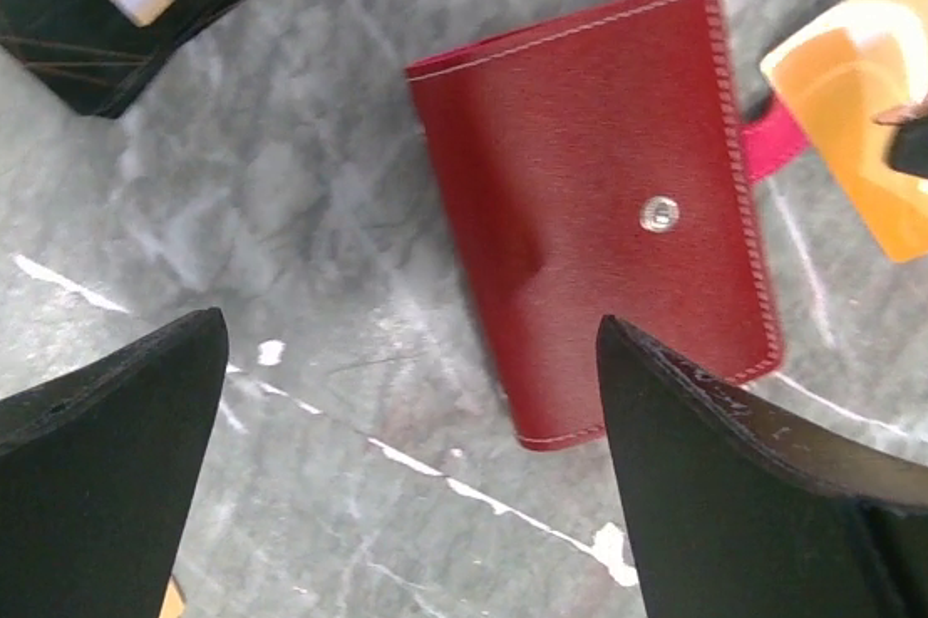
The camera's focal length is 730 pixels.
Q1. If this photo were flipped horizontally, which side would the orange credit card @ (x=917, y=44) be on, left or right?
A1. left

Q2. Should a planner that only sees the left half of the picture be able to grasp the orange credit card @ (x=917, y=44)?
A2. no

